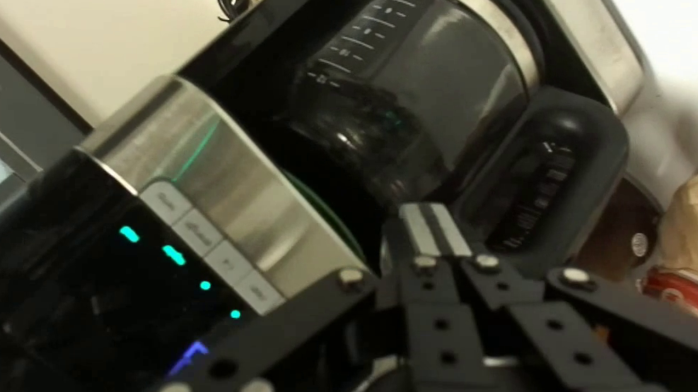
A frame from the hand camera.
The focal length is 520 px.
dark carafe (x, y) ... <428, 85>
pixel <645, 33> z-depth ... 324 millimeters
